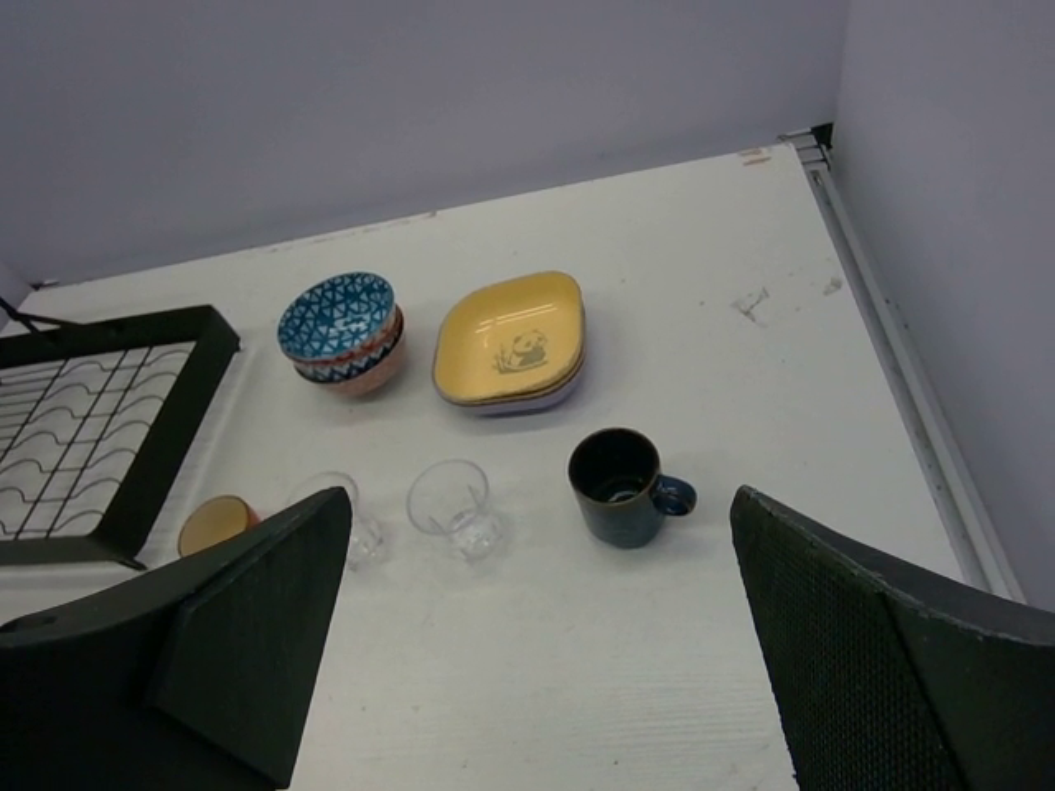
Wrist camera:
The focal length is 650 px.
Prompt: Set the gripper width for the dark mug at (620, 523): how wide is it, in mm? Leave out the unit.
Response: 63

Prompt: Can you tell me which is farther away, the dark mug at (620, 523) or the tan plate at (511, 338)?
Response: tan plate

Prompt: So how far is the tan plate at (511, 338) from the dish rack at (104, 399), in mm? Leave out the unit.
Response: 477

